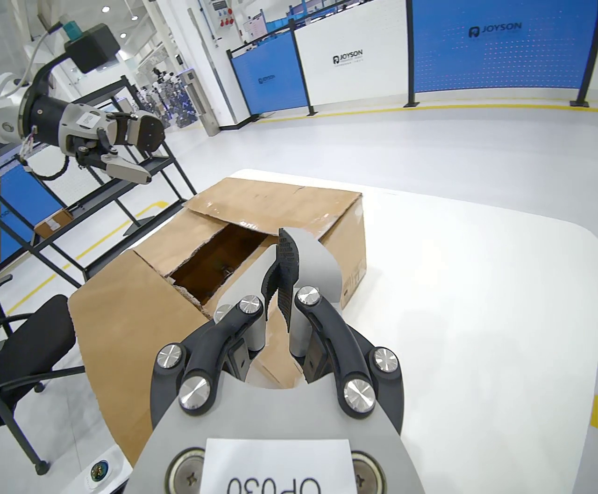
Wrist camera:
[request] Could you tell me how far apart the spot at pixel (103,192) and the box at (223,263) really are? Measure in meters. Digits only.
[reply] 1.226
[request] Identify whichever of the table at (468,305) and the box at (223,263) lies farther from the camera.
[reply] box
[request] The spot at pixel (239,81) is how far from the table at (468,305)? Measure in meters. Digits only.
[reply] 4.459
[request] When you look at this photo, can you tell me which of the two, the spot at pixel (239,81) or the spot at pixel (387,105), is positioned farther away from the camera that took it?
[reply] spot at pixel (239,81)
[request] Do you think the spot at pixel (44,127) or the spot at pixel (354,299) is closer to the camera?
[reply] spot at pixel (44,127)
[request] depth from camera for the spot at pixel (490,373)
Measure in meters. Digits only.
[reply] 0.242
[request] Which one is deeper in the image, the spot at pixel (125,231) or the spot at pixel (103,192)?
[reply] spot at pixel (125,231)
